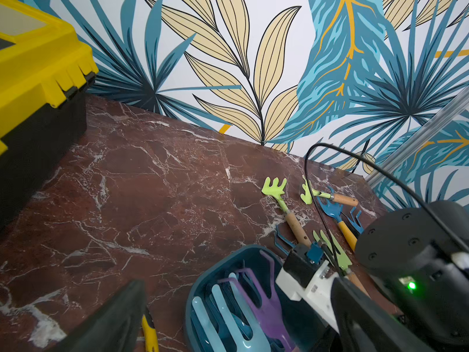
Input: Please estimate how far the yellow toolbox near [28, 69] lies ahead of the gripper tips along its pointing axis. (Unit: cm) Format: JSON
Output: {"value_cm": 18.1}
Input: Where's the yellow toolbox relative to the claw, left or right? Format: JSON
Output: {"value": "left"}
Input: Vertical offset of the yellow toolbox w.r.t. gripper axis, tool frame. (Unit: cm) Format: JSON Positive means up.
Output: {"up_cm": 8.8}
